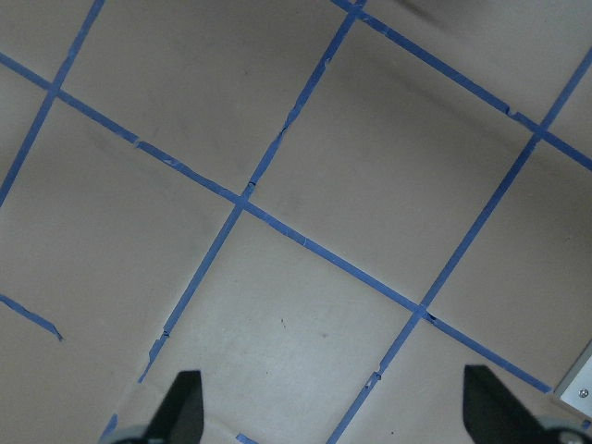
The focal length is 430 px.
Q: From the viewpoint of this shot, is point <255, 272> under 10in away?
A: no
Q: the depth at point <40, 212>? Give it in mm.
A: around 486mm
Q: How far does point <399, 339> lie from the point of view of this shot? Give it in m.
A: around 0.500m
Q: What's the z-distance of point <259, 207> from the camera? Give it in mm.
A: around 482mm
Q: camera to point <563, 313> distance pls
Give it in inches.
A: around 19.5in
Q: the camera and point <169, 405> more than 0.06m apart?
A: yes
